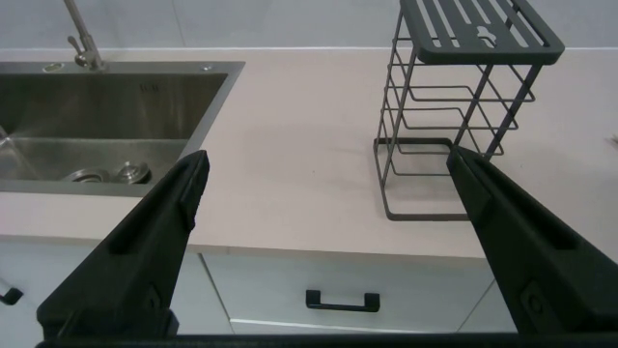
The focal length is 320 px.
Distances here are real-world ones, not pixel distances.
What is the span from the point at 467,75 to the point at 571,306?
2.190 ft

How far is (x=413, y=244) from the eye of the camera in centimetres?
33.7

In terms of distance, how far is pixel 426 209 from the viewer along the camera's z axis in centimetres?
37.3

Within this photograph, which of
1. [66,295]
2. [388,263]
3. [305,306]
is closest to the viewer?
[66,295]

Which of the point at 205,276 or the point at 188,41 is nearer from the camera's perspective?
the point at 205,276

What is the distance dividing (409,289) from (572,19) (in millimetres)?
729

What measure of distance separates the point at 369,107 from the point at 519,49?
0.321 m

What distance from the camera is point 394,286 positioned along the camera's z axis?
391 mm

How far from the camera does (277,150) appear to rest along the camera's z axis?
46.7cm

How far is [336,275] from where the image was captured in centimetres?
38.3

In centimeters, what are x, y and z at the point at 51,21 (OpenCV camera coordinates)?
(-63.3, -39.3, 78.1)

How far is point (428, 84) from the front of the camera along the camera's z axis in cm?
60.9

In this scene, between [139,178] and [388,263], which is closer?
[388,263]

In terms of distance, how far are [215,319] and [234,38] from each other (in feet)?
2.066

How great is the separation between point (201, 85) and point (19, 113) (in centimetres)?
48.2

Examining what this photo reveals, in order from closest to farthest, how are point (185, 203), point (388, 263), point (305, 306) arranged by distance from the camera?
point (185, 203)
point (388, 263)
point (305, 306)

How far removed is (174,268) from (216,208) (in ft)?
0.972

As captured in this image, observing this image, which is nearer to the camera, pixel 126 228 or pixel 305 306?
pixel 126 228

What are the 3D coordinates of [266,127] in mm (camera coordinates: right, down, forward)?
(-65, -86, 515)

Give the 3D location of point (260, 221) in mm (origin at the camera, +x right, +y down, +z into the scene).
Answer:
(-54, 48, 365)

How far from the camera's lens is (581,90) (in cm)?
57.8

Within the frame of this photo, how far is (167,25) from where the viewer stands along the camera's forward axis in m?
0.765

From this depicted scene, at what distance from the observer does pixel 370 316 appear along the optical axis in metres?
0.459
